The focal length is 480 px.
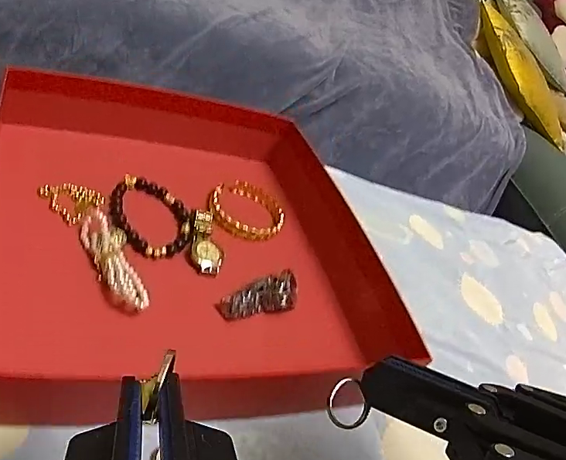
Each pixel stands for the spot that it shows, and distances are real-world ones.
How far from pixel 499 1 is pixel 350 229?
170.2 centimetres

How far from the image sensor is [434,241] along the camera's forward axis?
49.8 cm

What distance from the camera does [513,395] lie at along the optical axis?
17.3 centimetres

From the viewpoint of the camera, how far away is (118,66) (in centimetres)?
71.8

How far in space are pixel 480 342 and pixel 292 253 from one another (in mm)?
199

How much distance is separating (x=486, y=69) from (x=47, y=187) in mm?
1417

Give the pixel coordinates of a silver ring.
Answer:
[346, 403]

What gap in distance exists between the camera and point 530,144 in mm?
1330

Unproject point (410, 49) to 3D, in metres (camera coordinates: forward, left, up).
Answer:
(1.167, -0.353, 0.466)

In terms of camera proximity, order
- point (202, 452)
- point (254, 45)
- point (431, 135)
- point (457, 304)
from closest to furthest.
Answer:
point (202, 452) < point (457, 304) < point (254, 45) < point (431, 135)

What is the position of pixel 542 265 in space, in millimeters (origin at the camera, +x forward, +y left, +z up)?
(627, -385, -40)

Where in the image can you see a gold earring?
[165,366]

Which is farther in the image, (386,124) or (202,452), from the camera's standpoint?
(386,124)

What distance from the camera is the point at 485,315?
1.451 ft

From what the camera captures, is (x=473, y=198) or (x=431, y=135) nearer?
(x=431, y=135)

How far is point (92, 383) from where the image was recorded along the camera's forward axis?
161mm

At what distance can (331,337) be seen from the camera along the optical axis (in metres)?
0.312

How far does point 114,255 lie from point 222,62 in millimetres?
616

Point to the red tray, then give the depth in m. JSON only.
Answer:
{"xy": [74, 400], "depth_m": 0.168}

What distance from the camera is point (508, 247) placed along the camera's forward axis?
597mm
